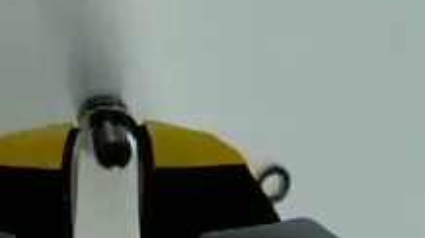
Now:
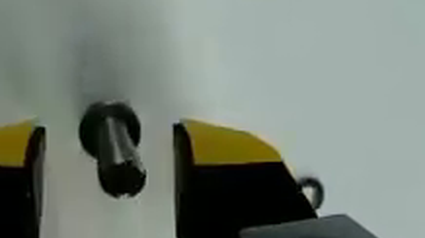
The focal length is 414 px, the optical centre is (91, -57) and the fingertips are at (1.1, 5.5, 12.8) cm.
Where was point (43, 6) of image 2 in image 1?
[50, 14]
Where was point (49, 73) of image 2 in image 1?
[57, 79]
